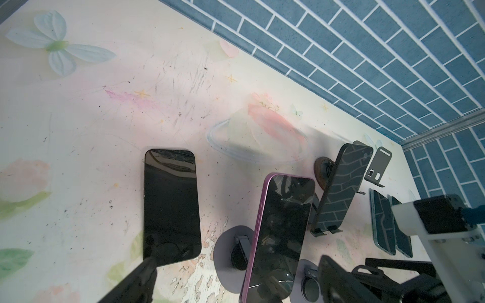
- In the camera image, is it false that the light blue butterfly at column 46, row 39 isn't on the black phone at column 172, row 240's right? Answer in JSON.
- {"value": "no"}
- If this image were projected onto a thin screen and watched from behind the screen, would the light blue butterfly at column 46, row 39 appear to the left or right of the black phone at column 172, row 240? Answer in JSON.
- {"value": "right"}
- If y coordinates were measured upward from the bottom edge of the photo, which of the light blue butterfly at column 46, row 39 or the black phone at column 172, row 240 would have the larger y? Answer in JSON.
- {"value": "the light blue butterfly"}
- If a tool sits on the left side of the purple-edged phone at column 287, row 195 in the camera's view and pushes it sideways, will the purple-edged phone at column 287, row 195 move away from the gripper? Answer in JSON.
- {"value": "yes"}
